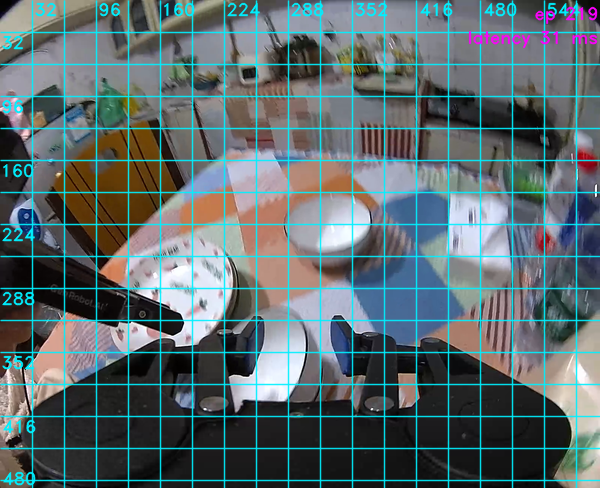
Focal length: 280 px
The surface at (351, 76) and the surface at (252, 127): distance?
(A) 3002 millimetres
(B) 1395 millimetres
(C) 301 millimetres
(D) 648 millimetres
D
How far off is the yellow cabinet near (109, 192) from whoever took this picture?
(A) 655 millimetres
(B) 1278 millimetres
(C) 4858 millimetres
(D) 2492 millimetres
A
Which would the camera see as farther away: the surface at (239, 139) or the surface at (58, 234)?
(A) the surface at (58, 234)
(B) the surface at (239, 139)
B
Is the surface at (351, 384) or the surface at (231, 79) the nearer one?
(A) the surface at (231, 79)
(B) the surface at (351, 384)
B
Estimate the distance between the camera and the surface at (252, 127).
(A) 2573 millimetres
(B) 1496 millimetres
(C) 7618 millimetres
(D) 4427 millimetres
B
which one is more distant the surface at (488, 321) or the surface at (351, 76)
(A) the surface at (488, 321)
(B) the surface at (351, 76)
B
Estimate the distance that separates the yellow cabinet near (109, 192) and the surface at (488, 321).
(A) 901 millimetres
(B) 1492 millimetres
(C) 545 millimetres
A
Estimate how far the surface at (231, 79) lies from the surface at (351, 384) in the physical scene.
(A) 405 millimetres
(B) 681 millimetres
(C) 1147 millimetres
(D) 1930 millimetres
D
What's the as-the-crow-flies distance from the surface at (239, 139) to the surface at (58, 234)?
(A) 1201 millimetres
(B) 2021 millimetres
A
